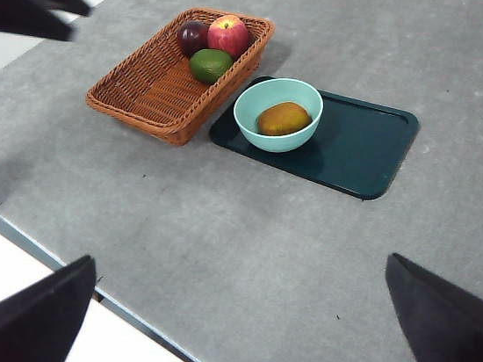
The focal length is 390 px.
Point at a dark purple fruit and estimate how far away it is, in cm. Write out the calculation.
Location: (193, 32)
Edges: (177, 38), (206, 38)
Size in pixels = 206 − 177 = 29 px
Actual size ≈ 5.2 cm
Depth = focal length × actual size ÷ size in pixels = 390 × 5.2 ÷ 29 = 69.9 cm
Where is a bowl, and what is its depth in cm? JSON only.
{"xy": [267, 93], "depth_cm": 57.6}
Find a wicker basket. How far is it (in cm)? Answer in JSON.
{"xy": [150, 91], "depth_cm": 68.1}
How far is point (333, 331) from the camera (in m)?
0.394
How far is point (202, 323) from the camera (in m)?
0.419
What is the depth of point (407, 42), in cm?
67.5
